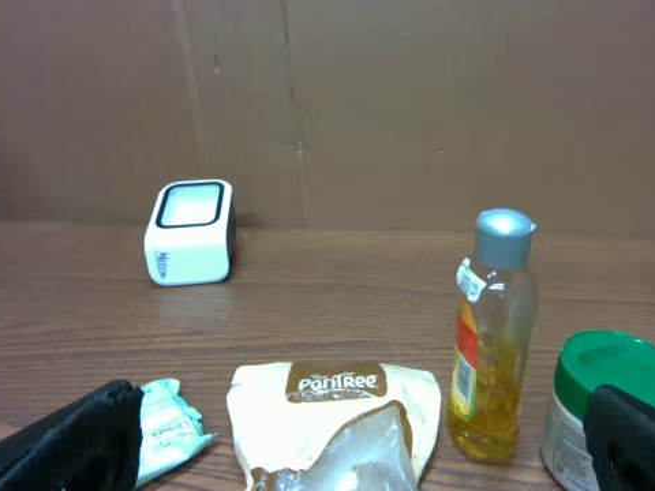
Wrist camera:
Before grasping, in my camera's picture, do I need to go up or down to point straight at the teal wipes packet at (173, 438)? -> down
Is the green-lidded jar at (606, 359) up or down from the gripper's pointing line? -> down
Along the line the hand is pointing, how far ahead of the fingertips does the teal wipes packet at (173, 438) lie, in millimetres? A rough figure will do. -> about 139 mm
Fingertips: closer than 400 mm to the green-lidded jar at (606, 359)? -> yes
